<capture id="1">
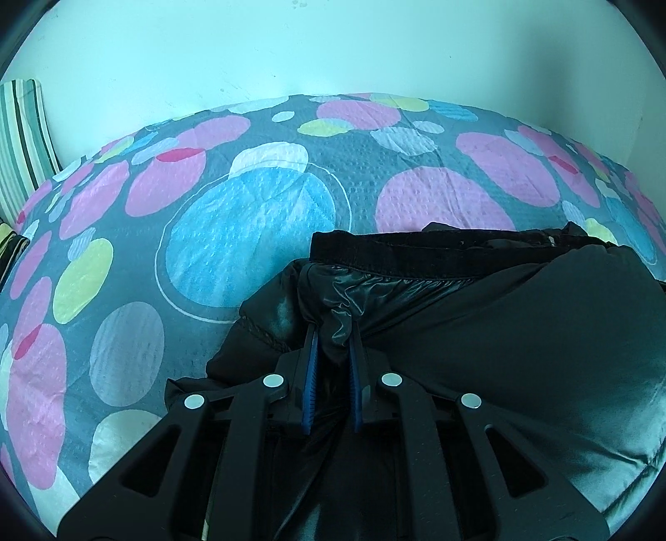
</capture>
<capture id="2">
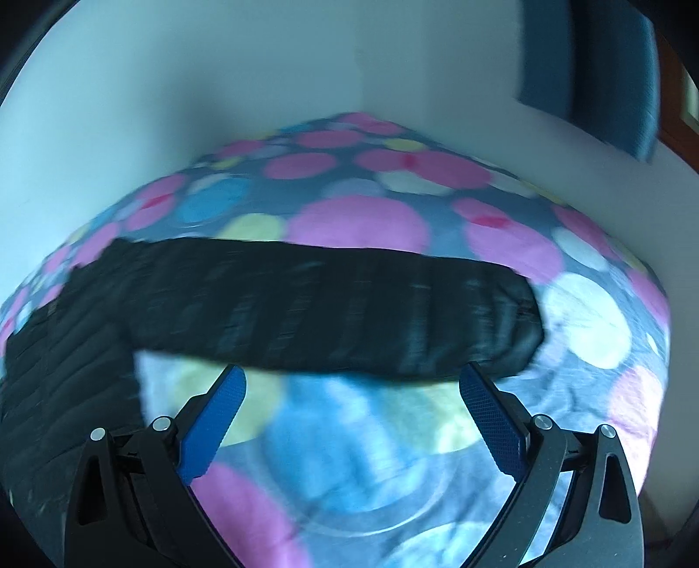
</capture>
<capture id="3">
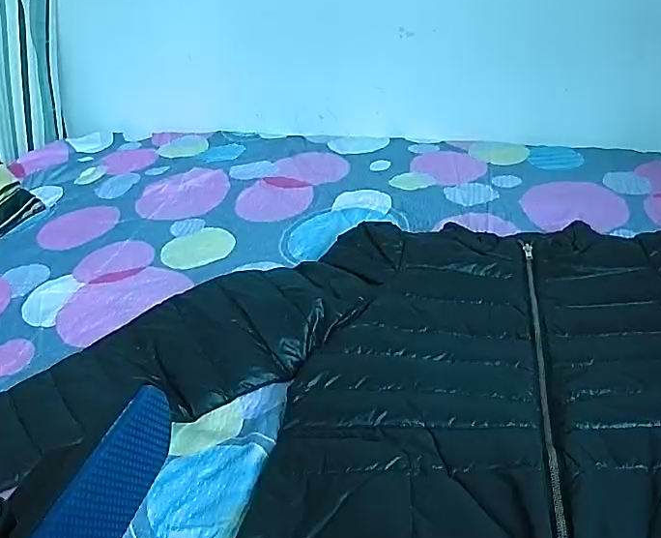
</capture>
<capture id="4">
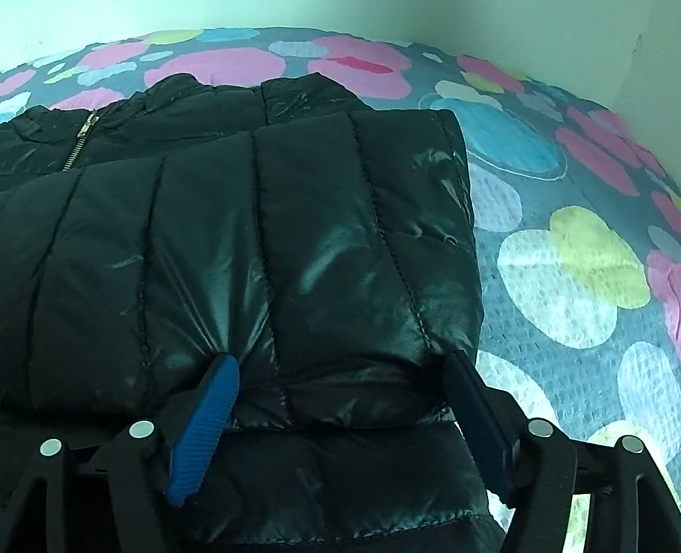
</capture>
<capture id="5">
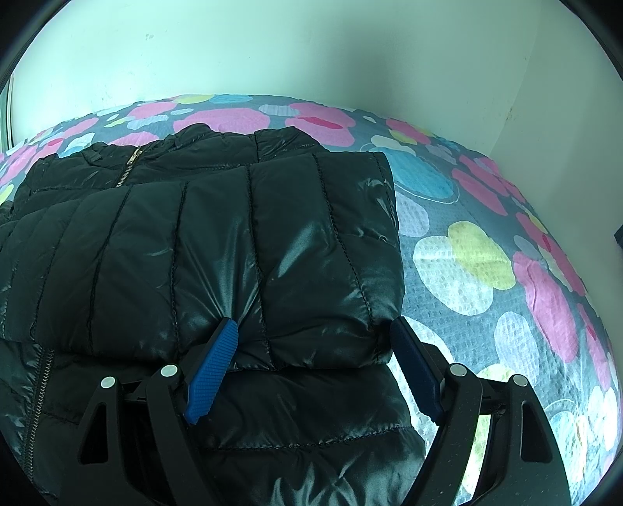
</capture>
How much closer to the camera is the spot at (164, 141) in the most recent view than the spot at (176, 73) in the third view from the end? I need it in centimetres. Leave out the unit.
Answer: 91.2
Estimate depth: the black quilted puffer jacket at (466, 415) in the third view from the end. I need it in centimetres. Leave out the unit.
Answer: 43.5
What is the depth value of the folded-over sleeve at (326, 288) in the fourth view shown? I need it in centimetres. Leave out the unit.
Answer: 12.3
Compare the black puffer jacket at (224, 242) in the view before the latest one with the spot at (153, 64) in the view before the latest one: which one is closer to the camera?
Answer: black puffer jacket at (224, 242) in the view before the latest one
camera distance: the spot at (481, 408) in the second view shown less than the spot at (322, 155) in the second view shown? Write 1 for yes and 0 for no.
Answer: 1
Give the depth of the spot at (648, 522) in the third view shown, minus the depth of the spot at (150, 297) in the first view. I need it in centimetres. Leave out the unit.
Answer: 16.3
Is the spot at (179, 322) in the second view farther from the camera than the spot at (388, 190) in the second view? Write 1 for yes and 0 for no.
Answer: 0
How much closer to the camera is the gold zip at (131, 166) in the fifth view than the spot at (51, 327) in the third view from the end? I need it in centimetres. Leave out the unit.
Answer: 45.7
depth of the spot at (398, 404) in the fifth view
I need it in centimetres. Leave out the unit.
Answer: 9.1
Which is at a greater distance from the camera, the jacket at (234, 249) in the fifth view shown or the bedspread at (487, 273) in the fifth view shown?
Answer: bedspread
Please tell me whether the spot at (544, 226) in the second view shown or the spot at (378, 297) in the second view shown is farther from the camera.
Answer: spot at (544, 226) in the second view shown
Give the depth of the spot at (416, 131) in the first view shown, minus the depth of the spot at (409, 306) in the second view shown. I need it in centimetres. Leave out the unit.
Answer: 8.4
